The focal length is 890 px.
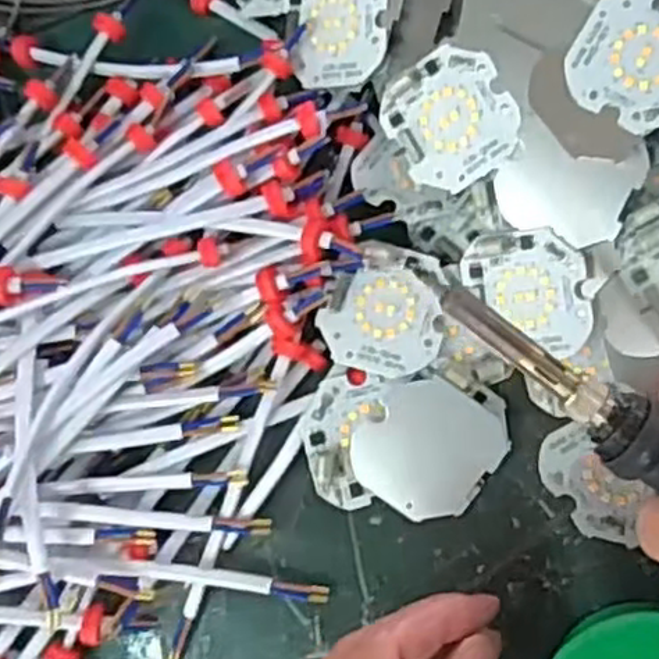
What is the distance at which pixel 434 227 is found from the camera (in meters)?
0.347

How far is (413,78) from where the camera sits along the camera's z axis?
0.323 meters

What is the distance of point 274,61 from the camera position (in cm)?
34.8

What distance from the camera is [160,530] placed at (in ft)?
1.134

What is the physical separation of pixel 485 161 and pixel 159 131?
5.08 inches

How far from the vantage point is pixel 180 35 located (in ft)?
1.281

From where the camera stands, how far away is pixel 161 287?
345 mm

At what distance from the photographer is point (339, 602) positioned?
0.331 m

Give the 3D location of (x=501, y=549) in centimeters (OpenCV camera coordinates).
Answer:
(6.3, 7.9, 31.8)

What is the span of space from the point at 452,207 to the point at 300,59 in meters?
0.084

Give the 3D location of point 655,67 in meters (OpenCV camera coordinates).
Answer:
(0.108, -0.087, 0.281)

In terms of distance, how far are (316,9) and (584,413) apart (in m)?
0.200

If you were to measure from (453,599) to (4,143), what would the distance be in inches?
9.57

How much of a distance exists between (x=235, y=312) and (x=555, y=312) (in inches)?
4.65

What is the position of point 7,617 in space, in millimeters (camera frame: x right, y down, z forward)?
(-109, 102, 349)

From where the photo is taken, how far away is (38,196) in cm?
35.8

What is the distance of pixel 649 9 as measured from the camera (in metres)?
0.284
